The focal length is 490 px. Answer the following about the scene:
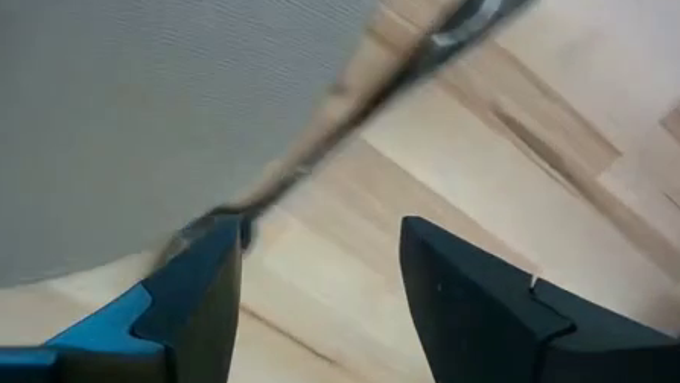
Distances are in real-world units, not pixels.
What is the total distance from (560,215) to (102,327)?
0.201 metres

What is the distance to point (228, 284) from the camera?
3.46 inches

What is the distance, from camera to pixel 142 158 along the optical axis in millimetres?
186

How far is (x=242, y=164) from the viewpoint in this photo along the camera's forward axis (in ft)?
0.631

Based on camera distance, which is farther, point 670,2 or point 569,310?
point 670,2

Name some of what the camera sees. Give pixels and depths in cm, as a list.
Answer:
- fork [379, 102]: 18.9 cm

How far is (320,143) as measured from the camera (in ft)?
0.635

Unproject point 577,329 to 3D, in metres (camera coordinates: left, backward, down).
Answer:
(-0.029, -0.066, 0.017)

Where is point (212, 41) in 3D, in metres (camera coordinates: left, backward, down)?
(0.046, -0.171, -0.054)

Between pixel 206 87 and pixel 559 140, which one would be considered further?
pixel 559 140

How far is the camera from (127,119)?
17.9cm

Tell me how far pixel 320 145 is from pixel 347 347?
102 mm

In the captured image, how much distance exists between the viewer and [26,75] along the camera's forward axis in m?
0.167

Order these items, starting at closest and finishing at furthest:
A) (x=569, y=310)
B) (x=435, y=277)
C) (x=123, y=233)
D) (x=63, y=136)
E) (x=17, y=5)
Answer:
(x=569, y=310), (x=435, y=277), (x=17, y=5), (x=63, y=136), (x=123, y=233)

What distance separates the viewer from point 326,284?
0.223 meters

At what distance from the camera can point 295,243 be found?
0.695 ft

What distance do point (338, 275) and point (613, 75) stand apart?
5.29 inches

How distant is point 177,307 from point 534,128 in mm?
172
